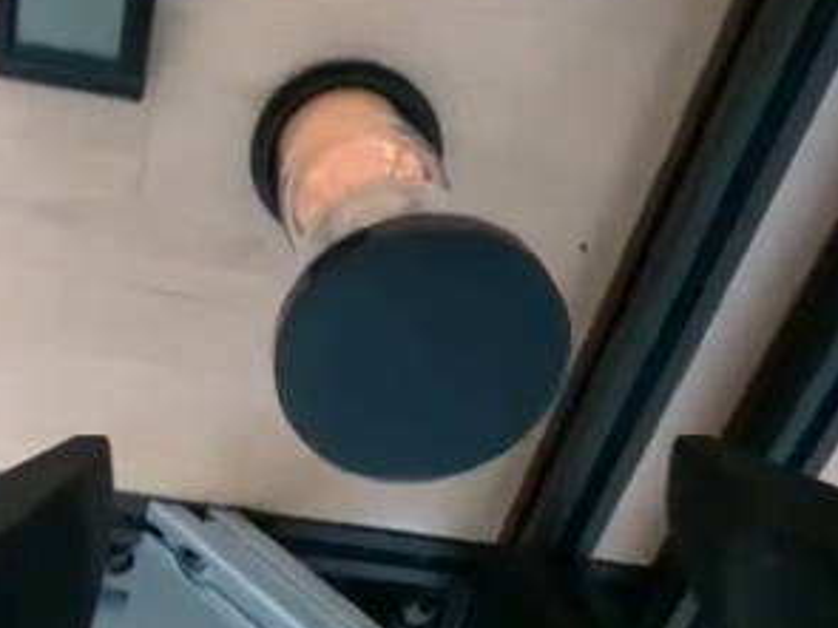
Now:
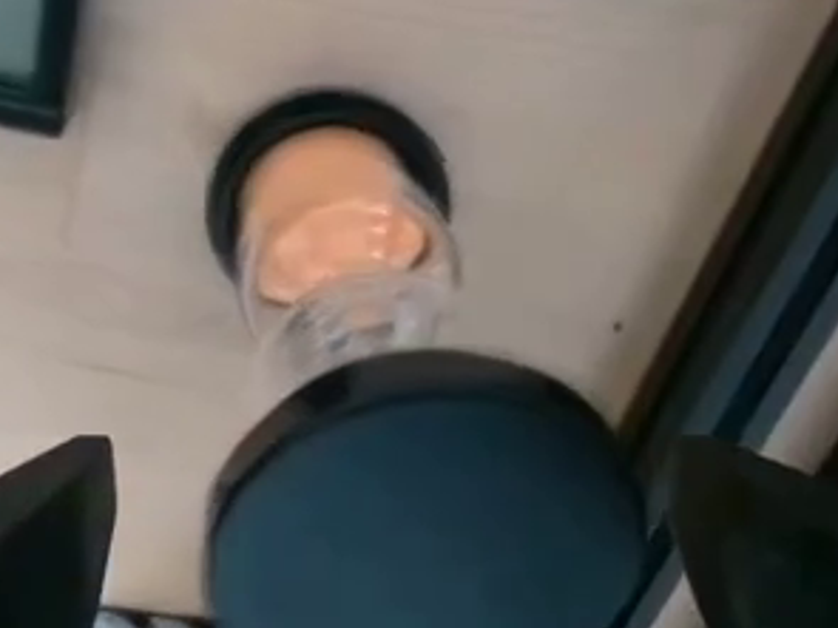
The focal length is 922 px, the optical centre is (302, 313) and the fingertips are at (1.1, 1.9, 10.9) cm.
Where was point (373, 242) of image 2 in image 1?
[383, 167]
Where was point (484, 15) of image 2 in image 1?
out of view
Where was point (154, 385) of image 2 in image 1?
[208, 305]
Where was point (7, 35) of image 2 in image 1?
[99, 25]
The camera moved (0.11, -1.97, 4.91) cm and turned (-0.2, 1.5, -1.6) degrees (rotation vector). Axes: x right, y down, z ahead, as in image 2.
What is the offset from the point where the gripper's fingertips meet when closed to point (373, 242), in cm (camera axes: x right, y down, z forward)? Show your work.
Same point in image 1: (383, 167)
Lens distortion: small
Without the rotation = (383, 167) rotated by (0.2, -1.5, 1.6) degrees = (363, 166)
Disparity in y = 166 - 242 = -76 px
Pixels from centre = 166 - 313 = -147 px
Depth = (focal length * move down - pixels from centre * move ahead) / disparity = (922 * (-1.97) - (-147) * 4.91) / (-76) = (-1816.34 - (-721.77)) / (-76) = -1094.57 / (-76) = 14.4 cm
Right of the camera = (x - centre x) * depth / focal length = (373 - 302) * 14.4 / 922 = 1.1 cm
Down from the camera = (y - centre y) * depth / focal length = (242 - 313) * 14.4 / 922 = -1.1 cm
From the fingertips = (right, down, depth) - fingertips = (1.1, -1.1, 14.4) - (1.1, 1.9, 10.9) = (0.0, -3.0, 3.5) cm
Would closing now pinch that exact spot? no
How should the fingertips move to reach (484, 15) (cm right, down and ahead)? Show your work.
Same point in image 1: out of view, so can't triangulate
Estimated depth ≈ 16.7 cm
Right of the camera = (x - centre x) * depth / focal length = (484 - 302) * 16.7 / 922 = 3.3 cm
Down from the camera = (y - centre y) * depth / focal length = (15 - 313) * 16.7 / 922 = -5.4 cm
From the fingertips = (right, down, depth) - fingertips = (3.3, -5.4, 16.7) - (1.1, 1.9, 10.9) = (2.2, -7.3, 5.8) cm
Would closing now pinch that exact spot? no
